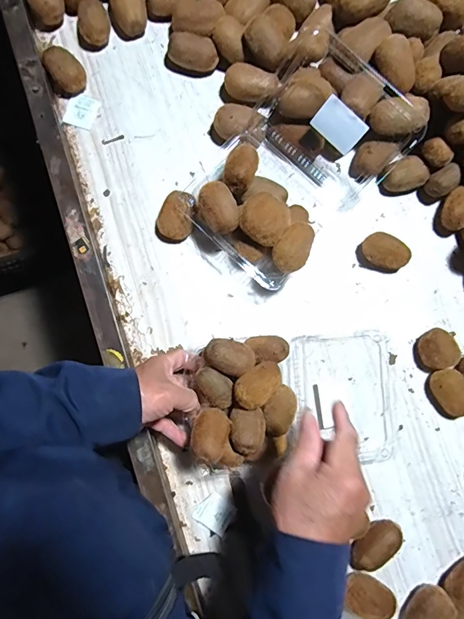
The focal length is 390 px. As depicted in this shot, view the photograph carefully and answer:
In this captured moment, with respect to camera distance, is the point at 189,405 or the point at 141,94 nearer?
the point at 189,405

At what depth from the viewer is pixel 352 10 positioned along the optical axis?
0.525 m

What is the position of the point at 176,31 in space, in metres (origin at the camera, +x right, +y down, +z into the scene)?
(-0.076, -0.382, 0.537)

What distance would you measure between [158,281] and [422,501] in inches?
17.75

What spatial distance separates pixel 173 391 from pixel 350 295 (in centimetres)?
28.0

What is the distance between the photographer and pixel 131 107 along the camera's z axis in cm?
54.7

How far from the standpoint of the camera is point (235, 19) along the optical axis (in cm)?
53.6

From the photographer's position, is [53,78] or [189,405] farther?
[53,78]

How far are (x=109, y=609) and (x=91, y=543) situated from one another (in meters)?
0.039

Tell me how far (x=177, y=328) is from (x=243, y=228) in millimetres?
155

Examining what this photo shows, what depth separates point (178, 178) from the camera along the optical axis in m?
0.536

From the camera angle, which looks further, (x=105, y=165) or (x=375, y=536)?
(x=105, y=165)

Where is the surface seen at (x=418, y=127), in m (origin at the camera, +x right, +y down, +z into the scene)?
(0.240, -0.235, 0.504)

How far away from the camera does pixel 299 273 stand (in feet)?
1.739

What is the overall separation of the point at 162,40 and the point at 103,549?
630 mm

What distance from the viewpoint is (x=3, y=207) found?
115.8 cm

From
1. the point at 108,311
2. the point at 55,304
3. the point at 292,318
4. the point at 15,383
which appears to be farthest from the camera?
the point at 55,304

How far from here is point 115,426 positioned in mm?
376

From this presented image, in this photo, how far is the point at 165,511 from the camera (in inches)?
18.11

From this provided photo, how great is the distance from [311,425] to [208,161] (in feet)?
1.229

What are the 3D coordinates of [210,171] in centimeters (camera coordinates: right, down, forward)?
(-3.0, -19.1, 54.3)

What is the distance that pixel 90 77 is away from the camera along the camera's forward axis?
1.798 feet

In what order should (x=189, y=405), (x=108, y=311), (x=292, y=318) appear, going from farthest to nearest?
(x=292, y=318) → (x=108, y=311) → (x=189, y=405)
